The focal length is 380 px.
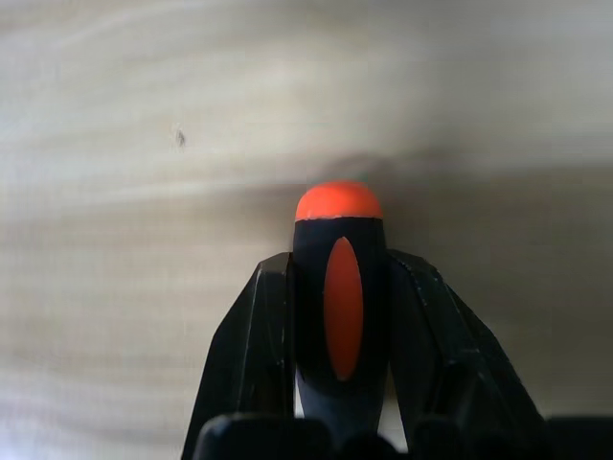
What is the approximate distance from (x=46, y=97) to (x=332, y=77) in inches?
4.28

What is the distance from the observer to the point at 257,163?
0.392 feet

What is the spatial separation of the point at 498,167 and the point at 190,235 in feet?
0.31

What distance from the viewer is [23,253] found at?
137 millimetres

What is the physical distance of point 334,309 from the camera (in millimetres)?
87

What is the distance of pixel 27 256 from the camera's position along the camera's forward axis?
137 millimetres

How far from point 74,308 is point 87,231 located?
0.089ft

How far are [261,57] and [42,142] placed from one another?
8.9 cm

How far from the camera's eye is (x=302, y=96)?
0.392 feet

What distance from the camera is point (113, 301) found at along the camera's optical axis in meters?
0.13

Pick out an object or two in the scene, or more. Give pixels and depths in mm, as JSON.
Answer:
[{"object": "screwdriver", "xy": [337, 287], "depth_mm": 88}]

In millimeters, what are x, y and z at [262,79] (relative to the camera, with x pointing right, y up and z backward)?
(-14, 50, -123)

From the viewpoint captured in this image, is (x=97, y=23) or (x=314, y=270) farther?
(x=97, y=23)

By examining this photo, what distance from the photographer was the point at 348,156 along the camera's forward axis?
0.374 feet

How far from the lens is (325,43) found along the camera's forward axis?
120mm

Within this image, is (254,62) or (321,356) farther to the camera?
(254,62)

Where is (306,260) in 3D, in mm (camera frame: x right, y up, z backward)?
(0, -7, -93)
